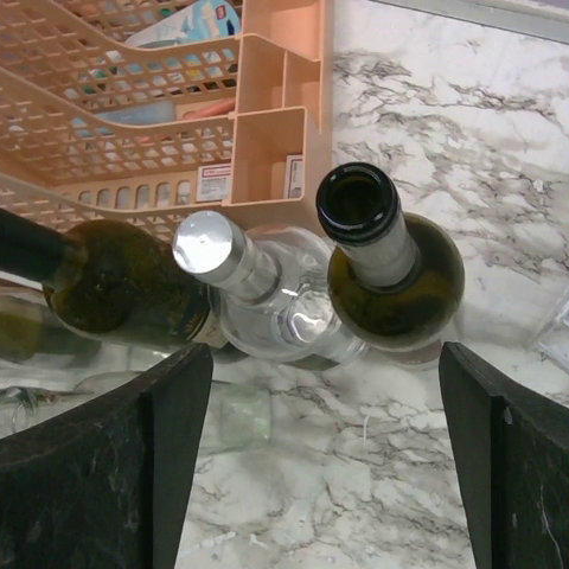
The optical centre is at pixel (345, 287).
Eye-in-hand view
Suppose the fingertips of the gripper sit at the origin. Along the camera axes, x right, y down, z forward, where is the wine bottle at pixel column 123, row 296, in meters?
(-0.120, -0.014, 0.142)
